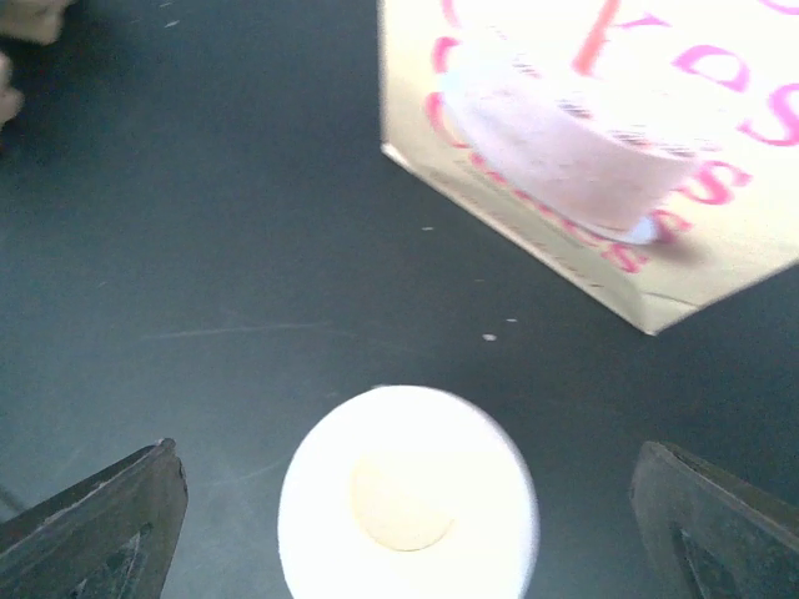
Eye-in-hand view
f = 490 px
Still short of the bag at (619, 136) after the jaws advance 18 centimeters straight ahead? No.
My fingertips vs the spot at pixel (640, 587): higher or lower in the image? Higher.
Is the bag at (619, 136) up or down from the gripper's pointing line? Up.
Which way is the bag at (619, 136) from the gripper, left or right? Right.
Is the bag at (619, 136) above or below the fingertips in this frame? Above.
